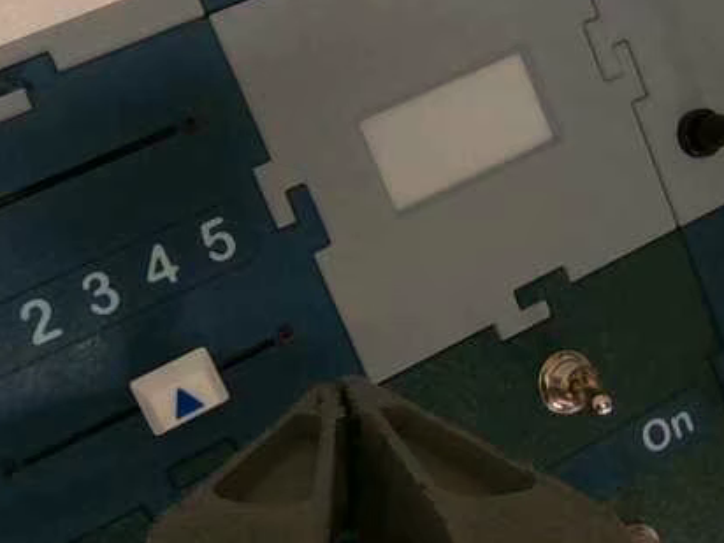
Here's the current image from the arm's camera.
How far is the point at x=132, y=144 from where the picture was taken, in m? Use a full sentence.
The point at x=132, y=144 is at a depth of 0.171 meters.
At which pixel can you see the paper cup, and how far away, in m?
I'd need a view that shows the paper cup, and this one doesn't.
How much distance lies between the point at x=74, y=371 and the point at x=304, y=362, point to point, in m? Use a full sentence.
A straight line from the point at x=74, y=371 to the point at x=304, y=362 would be 0.054 meters long.
